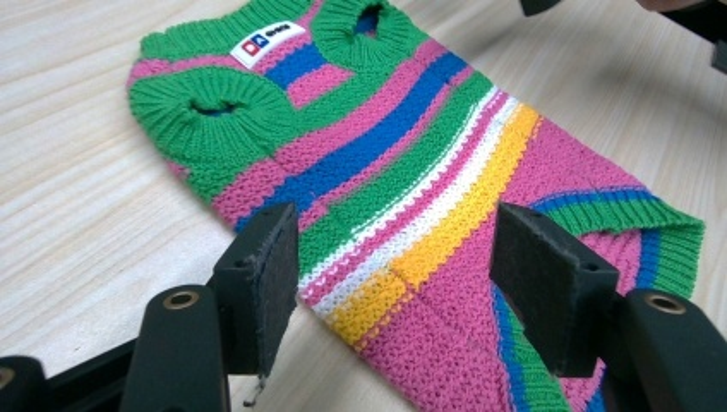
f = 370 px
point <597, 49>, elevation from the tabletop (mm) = 0
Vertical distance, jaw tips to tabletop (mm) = 42
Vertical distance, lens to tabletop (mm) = 140
